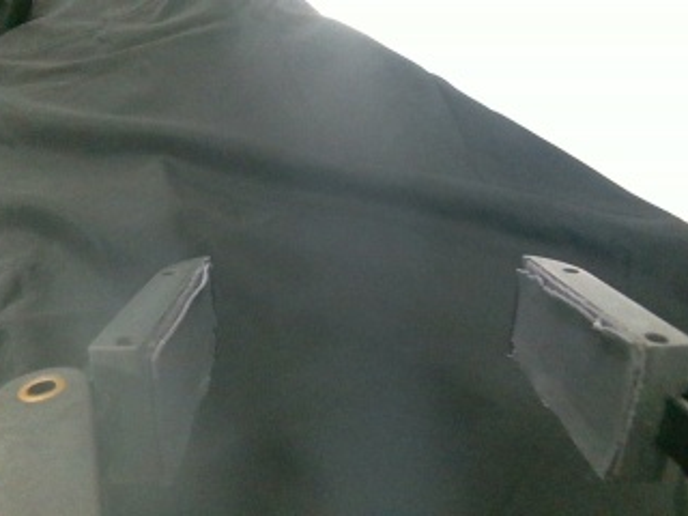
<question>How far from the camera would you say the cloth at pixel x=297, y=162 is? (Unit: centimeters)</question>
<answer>19.0 centimeters</answer>
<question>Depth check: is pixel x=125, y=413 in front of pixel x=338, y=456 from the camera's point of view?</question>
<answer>yes</answer>
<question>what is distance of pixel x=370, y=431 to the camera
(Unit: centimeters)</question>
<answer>13.6 centimeters</answer>
